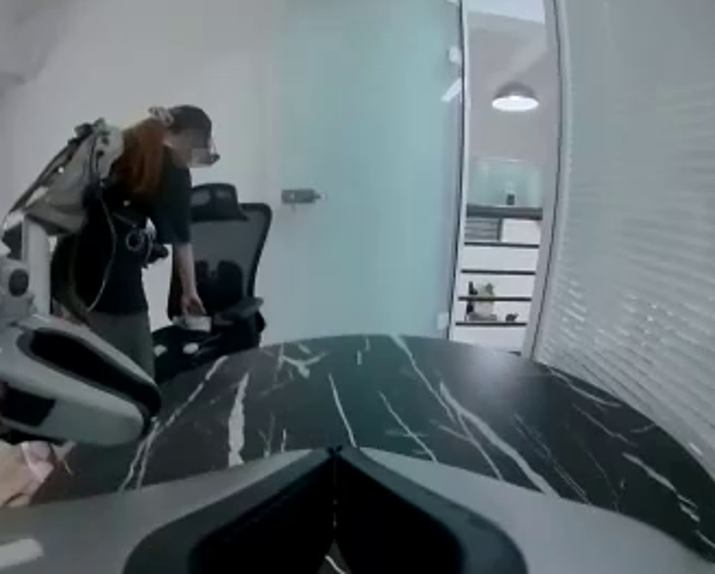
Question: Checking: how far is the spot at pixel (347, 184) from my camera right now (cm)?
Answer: 162.7 centimetres

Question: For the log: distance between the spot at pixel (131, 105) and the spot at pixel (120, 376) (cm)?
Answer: 204.8 centimetres

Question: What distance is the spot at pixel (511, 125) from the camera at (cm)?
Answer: 209.7 centimetres

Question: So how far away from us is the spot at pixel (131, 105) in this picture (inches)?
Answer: 58.9 inches

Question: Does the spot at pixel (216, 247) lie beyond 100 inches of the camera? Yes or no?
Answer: no

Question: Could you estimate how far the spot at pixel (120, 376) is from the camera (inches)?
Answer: 6.8 inches

